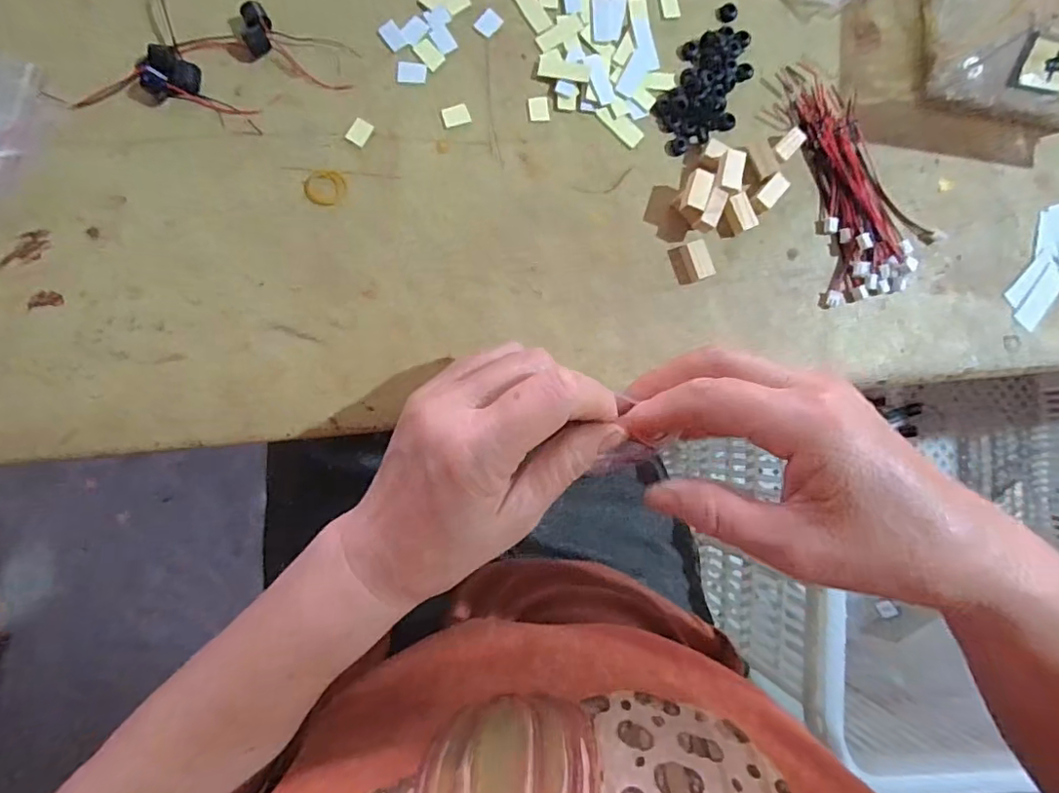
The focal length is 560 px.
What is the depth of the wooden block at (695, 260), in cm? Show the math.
Opposite edges: (690, 241), (704, 279)
Actual size ≈ 2.2 cm
Size in pixels = √((704 - 690)² + (279 - 241)²) = 40 px
Distance = focal length × actual size / size in pixels = 560 × 2.2 / 40 = 30.8 cm
